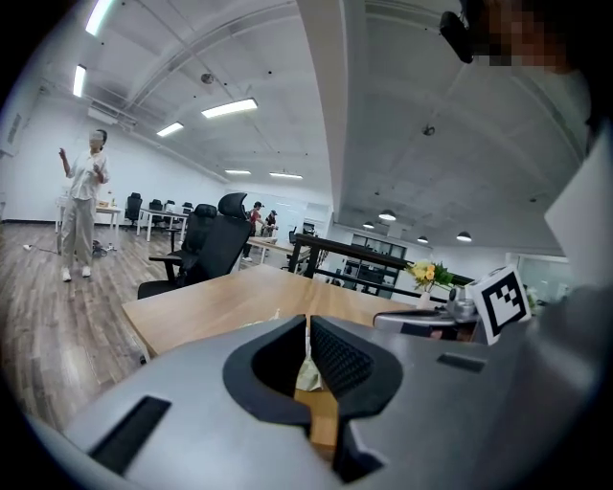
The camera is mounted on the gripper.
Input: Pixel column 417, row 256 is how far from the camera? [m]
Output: Seen from the camera, pixel column 417, row 256 lies at a depth of 5.62 metres.
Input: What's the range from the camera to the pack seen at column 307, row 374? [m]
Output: In camera coordinates, the pack seen at column 307, row 374 has a depth of 0.18 metres.
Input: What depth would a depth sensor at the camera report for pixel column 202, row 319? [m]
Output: Pixel column 202, row 319 sits 0.30 metres from the camera.
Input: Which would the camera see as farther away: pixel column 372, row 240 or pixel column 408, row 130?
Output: Of pixel column 372, row 240 and pixel column 408, row 130, the one with the larger depth is pixel column 372, row 240.
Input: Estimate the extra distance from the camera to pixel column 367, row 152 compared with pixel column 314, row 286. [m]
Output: Compared with pixel column 314, row 286, pixel column 367, row 152 is farther from the lens by 2.27 metres.
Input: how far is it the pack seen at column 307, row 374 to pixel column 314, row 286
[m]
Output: The segment joining the pack seen at column 307, row 374 and pixel column 314, row 286 has a length of 0.59 metres.
